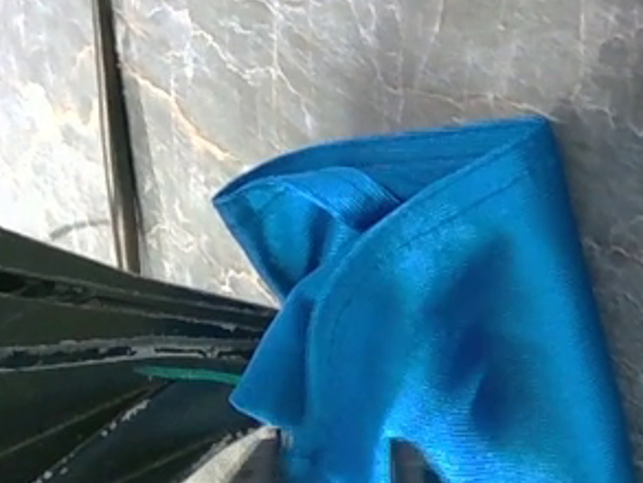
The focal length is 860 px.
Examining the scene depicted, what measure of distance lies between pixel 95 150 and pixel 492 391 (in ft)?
0.71

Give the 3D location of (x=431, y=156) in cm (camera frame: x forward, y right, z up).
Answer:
(14.8, 1.9, 1.4)

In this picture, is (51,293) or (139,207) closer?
(51,293)

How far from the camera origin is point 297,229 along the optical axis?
0.16m

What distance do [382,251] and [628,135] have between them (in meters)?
0.04

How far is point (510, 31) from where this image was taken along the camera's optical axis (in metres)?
0.15

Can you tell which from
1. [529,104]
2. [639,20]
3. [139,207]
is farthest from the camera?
[139,207]

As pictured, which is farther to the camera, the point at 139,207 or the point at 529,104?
the point at 139,207

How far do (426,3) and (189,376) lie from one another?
0.269 feet

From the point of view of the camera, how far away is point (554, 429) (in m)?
0.14

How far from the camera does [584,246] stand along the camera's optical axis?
0.15 m

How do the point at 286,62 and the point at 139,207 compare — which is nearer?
the point at 286,62

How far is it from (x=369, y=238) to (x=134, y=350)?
43 millimetres

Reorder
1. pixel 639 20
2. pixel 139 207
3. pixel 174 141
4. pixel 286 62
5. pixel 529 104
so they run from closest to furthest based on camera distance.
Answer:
pixel 639 20
pixel 529 104
pixel 286 62
pixel 174 141
pixel 139 207

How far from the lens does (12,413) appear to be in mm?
141

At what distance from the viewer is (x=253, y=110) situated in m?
0.23

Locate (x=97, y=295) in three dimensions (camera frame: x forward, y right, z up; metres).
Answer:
(0.149, -0.038, -0.009)

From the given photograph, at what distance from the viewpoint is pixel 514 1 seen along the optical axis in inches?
5.84

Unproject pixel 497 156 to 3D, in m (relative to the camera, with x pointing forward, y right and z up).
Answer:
(0.139, 0.028, 0.013)

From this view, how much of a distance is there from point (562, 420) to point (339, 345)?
0.04 meters

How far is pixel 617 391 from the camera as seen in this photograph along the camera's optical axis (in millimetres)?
143

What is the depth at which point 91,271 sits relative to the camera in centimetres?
15.2

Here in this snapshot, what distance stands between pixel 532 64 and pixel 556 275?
36mm
